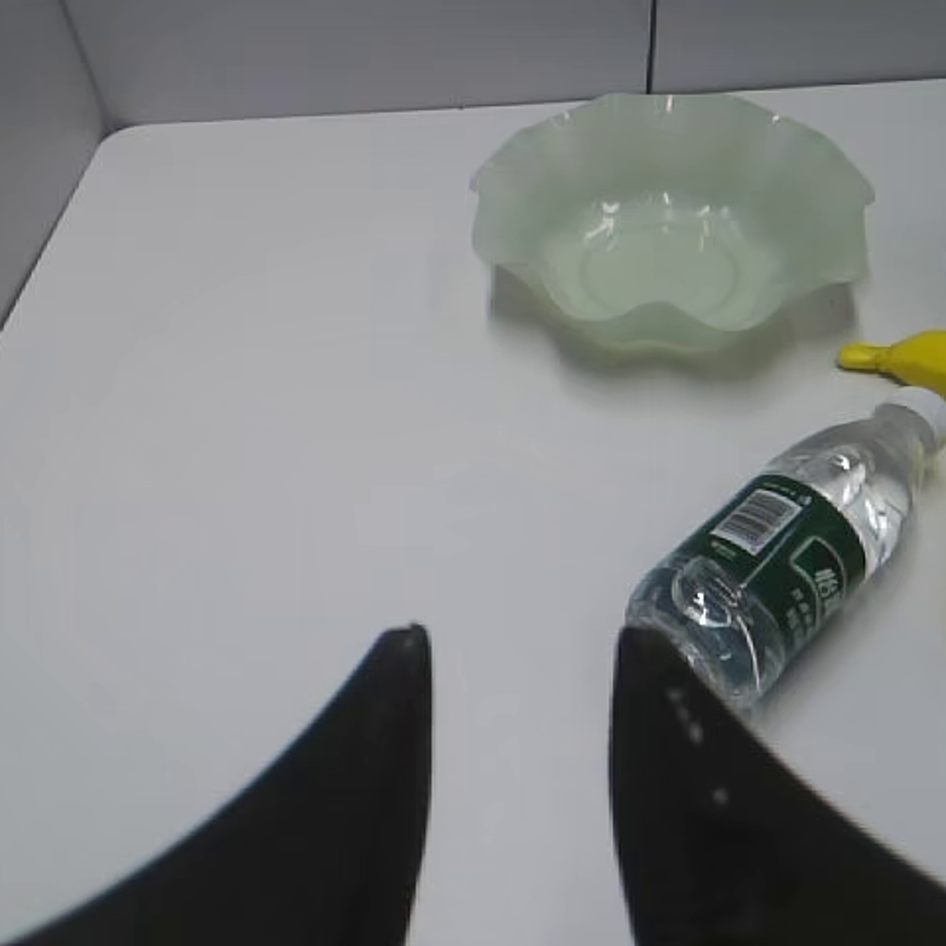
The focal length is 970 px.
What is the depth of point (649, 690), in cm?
10.0
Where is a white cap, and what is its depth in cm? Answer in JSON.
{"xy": [923, 403], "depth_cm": 44.6}
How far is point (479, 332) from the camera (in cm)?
53.7
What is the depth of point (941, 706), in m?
0.373
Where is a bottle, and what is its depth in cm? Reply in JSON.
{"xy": [747, 590], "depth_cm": 34.6}
